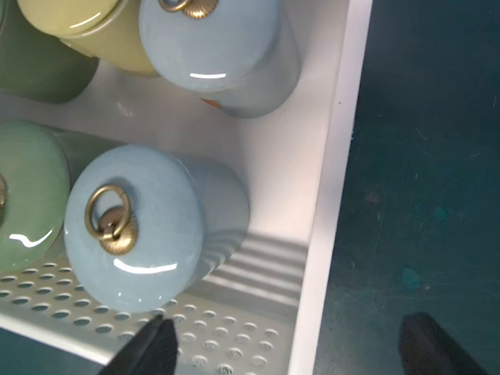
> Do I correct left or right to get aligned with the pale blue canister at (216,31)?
Left, as far as I can tell.
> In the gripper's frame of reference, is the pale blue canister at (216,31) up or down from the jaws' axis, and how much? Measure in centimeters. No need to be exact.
In the tool frame, the vertical correction needed to align with the pale blue canister at (216,31) is 7cm up.
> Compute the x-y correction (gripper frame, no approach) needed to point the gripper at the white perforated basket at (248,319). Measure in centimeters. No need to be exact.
The in-plane displacement from the gripper axis to the white perforated basket at (248,319) amounts to 2cm to the left and 9cm down.
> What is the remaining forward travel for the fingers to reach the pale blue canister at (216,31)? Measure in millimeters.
107mm forward.
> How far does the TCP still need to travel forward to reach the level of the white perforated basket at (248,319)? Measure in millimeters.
About 84mm, forward only.
